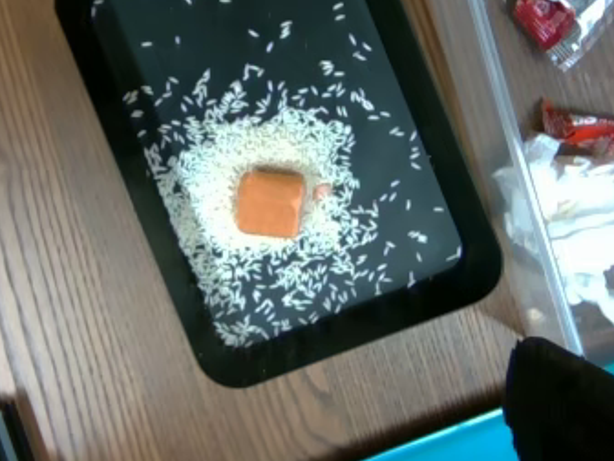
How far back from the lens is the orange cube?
35.5 cm

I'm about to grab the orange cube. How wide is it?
3.7 cm

